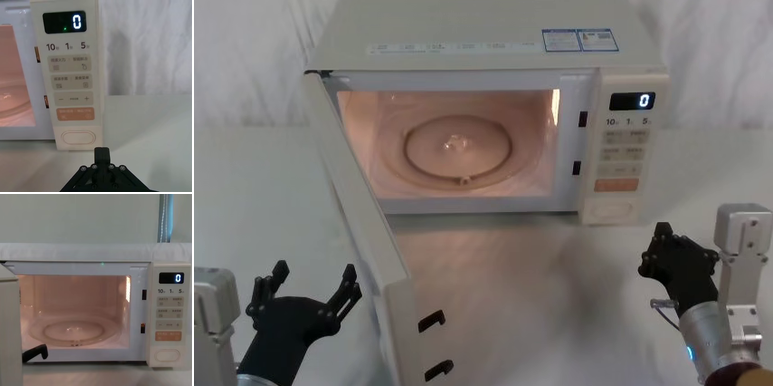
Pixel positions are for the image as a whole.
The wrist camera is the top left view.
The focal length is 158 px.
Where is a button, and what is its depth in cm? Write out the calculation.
Location: (78, 137)
Endpoints: (61, 137), (95, 137)
Span in the image = 95 - 61 = 34 px
Actual span ≈ 5.8 cm
Distance from the camera = focal length * actual span / span in the image = 158 * 5.8 / 34 = 27.0 cm
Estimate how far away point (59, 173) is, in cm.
25.1
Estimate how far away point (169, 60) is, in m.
0.531
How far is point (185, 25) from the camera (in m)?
0.486
